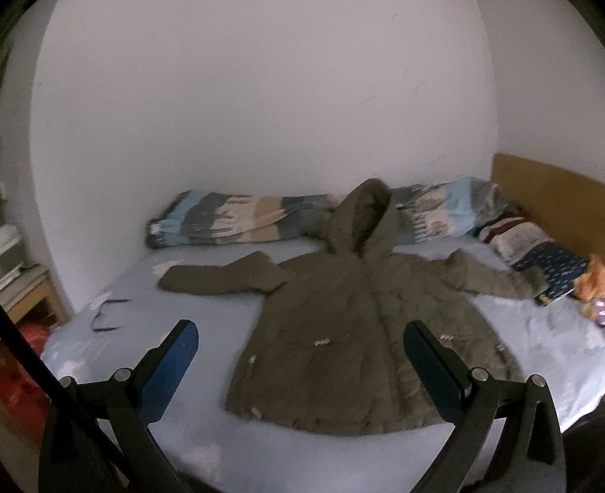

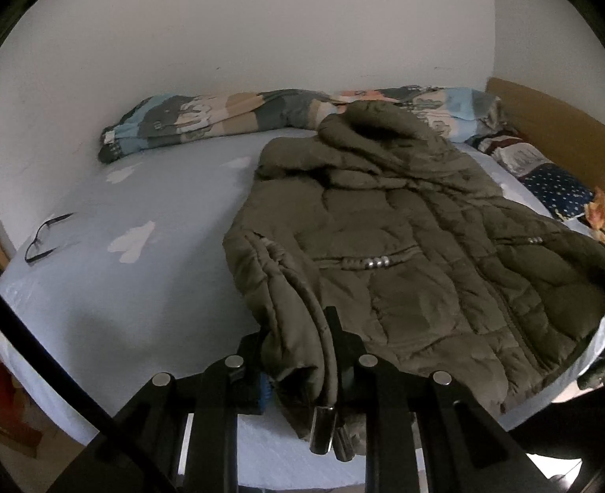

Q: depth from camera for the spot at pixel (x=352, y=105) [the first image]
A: Estimated at 118.3 centimeters.
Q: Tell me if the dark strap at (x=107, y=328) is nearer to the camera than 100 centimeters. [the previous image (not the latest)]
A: yes
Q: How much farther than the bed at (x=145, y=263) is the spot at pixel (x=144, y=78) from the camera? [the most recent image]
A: by 53.2 centimeters
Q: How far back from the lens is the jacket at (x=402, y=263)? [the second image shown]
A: Looks like 23.4 centimeters.
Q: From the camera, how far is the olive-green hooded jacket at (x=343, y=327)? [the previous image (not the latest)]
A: It's about 47.1 centimeters away.
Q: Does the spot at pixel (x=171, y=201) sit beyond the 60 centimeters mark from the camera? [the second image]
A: no
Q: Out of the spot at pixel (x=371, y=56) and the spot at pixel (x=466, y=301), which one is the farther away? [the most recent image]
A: I think the spot at pixel (x=371, y=56).
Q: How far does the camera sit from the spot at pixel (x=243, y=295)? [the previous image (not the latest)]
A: The spot at pixel (x=243, y=295) sits about 68.1 centimeters away.
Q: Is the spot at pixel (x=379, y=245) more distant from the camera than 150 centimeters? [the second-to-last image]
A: no
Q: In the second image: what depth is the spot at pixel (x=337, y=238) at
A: Approximately 25.3 centimeters.
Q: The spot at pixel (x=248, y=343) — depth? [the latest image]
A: Depth: 9.3 centimeters.
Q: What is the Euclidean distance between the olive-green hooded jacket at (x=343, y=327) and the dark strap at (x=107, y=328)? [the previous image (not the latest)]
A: They're about 67.1 centimeters apart.
